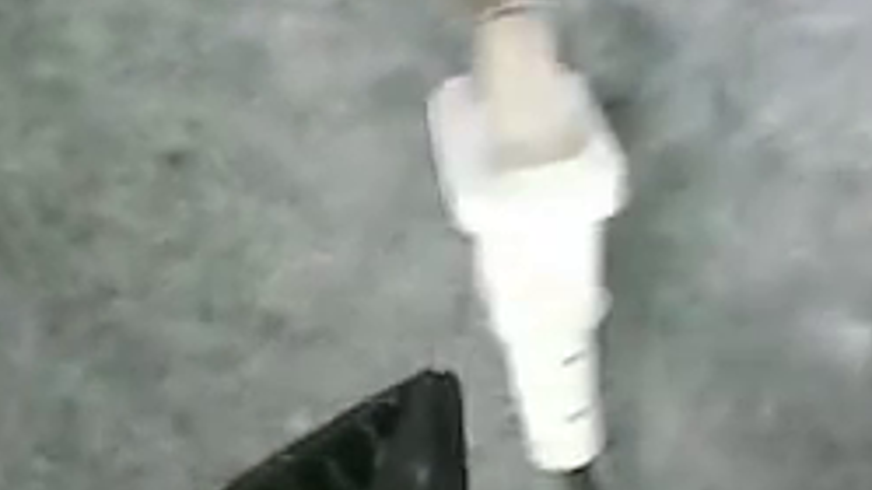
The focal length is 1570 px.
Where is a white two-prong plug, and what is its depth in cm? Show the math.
Location: (530, 159)
Opposite edges: (468, 233), (624, 182)
Span in pixels = √((624 − 468)² + (233 − 182)²) = 164 px
True span ≈ 1.6 cm
Distance = focal length × true span ÷ span in pixels = 1570 × 1.6 ÷ 164 = 15.3 cm
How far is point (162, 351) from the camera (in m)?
0.180
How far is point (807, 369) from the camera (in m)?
0.163
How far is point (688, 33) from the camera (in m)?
0.148
